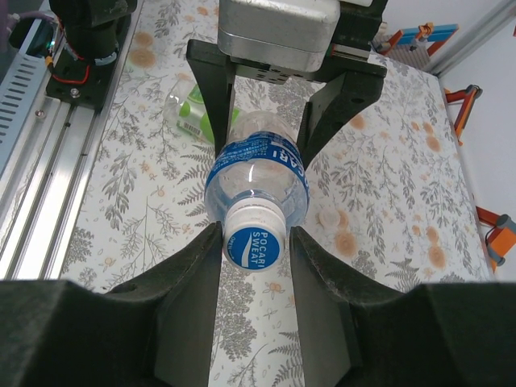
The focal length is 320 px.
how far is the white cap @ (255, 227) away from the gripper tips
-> 0.3 in
